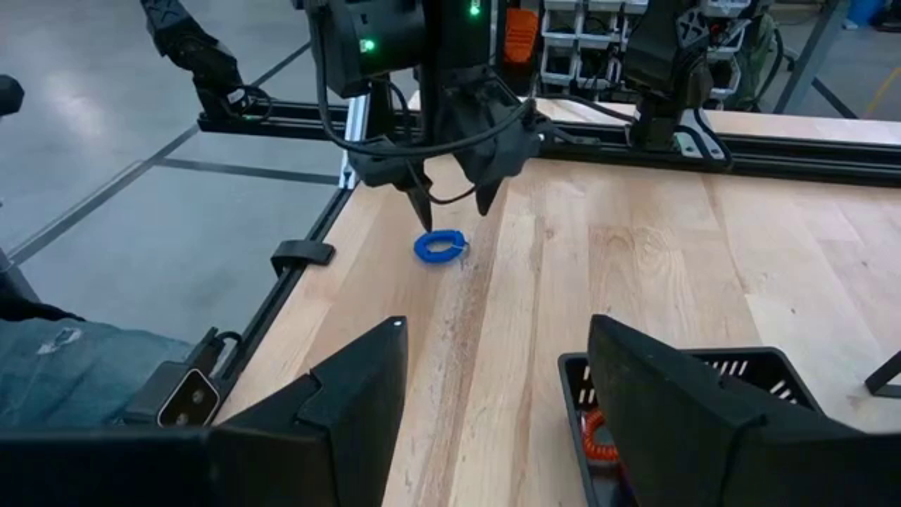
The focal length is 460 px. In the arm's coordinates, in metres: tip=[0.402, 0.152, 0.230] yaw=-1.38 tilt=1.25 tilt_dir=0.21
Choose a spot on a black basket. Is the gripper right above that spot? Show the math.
Black basket: at (758, 365)
Spot straight below the gripper: below the image
Gap right in the image: about 0.191 m
Gap up in the image: about 0.123 m
Image right, in the arm's axes = (cos(yaw), sin(yaw)) = (cos(-1.38), sin(-1.38)) = (0.190, -0.982)
Image up, in the arm's axes = (-sin(yaw), cos(yaw)) = (0.982, 0.190)
Move = gap right * image right + gap up * image up = 0.191 * (0.190, -0.982) + 0.123 * (0.982, 0.190) = (0.157, -0.164) m
Goal = tip + move = (0.402, 0.152) + (0.157, -0.164) = (0.559, -0.012) m
Distance to move = sqrt(0.157^2 + (-0.164)^2) = 0.227 m
Lined up (within 0.02 m)? 0.227 >= 0.02, so no
